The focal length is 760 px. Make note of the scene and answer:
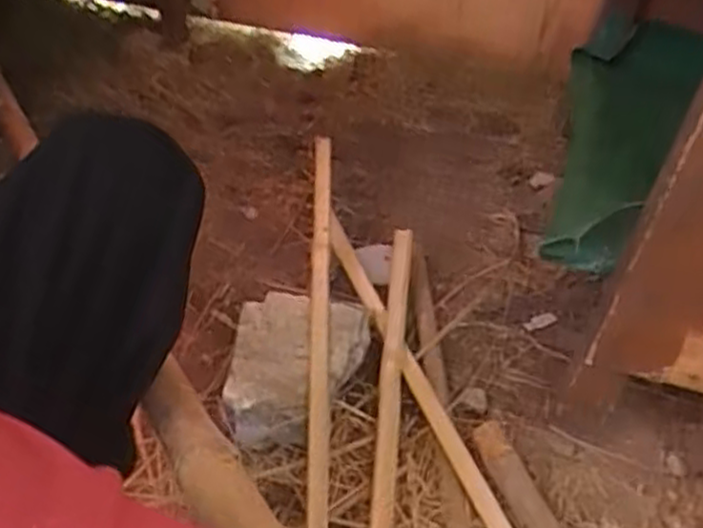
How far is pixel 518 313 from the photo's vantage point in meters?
1.130

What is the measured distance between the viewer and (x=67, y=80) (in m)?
1.507

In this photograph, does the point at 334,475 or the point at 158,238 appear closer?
the point at 158,238

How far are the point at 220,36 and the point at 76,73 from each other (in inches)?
17.11

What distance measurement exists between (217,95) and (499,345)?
0.774 m

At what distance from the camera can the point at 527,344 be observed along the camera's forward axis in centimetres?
104.9

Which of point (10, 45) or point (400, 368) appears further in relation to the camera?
point (10, 45)

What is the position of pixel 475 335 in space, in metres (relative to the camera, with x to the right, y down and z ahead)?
(0.175, 0.101, 1.071)

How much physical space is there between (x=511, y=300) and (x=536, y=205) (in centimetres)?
23.1

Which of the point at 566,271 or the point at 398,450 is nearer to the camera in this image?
the point at 398,450

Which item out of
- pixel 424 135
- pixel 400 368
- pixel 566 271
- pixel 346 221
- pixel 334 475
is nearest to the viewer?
pixel 334 475

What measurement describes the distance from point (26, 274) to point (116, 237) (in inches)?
2.27

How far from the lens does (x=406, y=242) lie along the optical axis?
3.702 feet

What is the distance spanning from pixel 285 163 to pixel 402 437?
649 mm

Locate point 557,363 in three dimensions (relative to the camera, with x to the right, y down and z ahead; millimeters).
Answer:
(271, 130, 995)

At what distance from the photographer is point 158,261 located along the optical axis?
48.5 centimetres

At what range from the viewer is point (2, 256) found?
0.467 meters

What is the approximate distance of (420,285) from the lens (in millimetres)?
1118

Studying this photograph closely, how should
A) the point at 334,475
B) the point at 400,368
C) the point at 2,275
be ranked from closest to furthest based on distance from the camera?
the point at 2,275
the point at 334,475
the point at 400,368

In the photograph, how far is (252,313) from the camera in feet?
3.151

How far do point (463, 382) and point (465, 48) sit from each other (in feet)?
3.249

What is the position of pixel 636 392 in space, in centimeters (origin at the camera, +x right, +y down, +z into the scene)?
(38.7, 17.5, 102.4)

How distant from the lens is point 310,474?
0.821 metres
